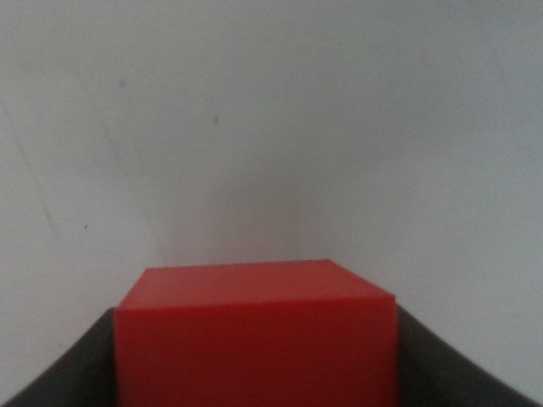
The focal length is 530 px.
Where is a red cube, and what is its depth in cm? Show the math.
Location: (253, 342)
Endpoints: (114, 343), (396, 339)
Span in the image = √((396 - 114)² + (343 - 339)²) = 282 px
Actual span ≈ 5.3 cm
Distance from the camera = focal length × actual span / span in the image = 530 × 5.3 / 282 = 10.0 cm
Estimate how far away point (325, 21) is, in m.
0.163
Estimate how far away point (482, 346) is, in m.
0.174
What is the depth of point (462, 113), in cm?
17.0
